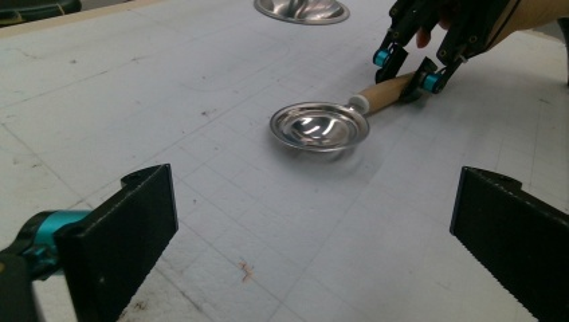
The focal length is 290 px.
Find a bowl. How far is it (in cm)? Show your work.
Location: (320, 125)
Edges: (270, 127), (369, 127)
Apparent size = 369 - 270 = 99 px
Actual size ~ 7.7 cm
Distance = focal length * actual size / apparent size = 290 * 7.7 / 99 = 22.6 cm
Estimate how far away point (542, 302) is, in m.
0.065
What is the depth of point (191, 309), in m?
0.132
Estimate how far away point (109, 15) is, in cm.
36.4
